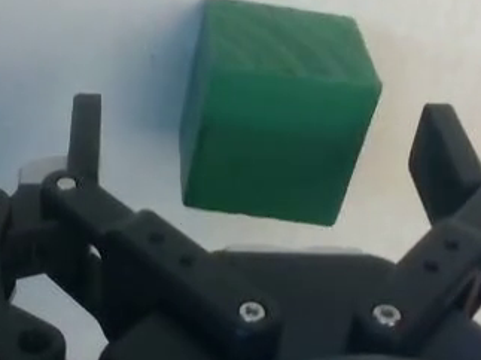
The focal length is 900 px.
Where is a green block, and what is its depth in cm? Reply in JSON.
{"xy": [283, 97], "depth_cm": 25.6}
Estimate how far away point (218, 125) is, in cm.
26.1
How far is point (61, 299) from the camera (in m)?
0.365
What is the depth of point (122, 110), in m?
0.314
